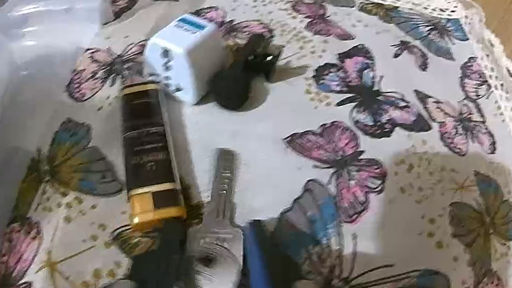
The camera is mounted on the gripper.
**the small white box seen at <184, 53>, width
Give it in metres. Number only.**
0.042

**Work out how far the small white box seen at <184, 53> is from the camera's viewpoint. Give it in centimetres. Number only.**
13.9

